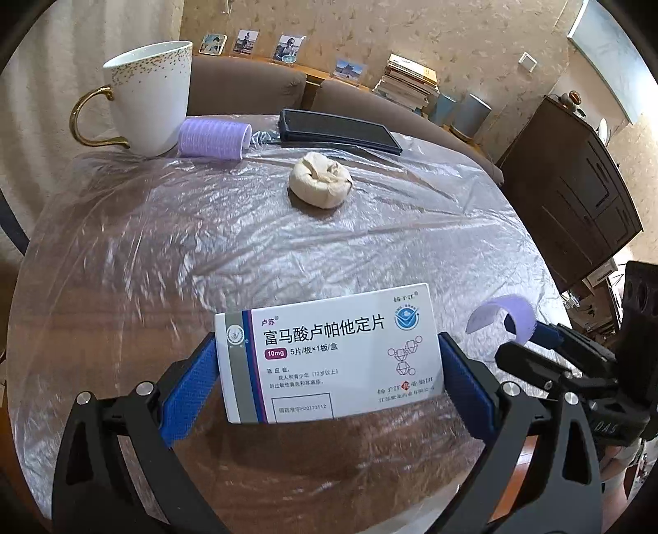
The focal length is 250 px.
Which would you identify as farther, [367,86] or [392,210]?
[367,86]

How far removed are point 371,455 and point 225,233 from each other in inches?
7.46

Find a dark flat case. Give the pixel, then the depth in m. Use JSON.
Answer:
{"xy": [337, 132], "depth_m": 0.282}

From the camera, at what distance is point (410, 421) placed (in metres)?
0.148

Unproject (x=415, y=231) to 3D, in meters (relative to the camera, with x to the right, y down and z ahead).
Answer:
(0.091, -0.038, 0.245)

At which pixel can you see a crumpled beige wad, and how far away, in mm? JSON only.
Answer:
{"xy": [321, 185], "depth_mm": 208}

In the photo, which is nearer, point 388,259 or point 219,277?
point 219,277

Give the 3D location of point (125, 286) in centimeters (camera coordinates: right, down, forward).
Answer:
(-14.3, 1.2, 14.0)

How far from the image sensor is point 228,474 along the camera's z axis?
0.104 m

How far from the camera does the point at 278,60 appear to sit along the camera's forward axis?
0.931m

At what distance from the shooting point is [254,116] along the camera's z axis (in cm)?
28.3

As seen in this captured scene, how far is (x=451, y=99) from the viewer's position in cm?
89.3

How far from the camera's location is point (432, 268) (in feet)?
0.743

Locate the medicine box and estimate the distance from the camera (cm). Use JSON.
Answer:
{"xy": [329, 353], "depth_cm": 10.3}

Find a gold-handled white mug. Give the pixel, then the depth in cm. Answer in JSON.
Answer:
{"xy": [150, 97], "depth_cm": 14.0}

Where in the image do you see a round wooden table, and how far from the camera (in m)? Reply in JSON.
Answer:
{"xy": [123, 312], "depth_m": 0.131}

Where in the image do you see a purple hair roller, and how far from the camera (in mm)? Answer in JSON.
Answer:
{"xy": [214, 138], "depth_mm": 201}

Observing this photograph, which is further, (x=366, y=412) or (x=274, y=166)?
(x=274, y=166)

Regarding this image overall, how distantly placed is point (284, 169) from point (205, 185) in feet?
0.262

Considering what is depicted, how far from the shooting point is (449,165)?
1.191 ft

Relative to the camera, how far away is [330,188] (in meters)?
0.207

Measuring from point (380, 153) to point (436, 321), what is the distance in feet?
0.707

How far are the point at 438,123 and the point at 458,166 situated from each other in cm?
87.6
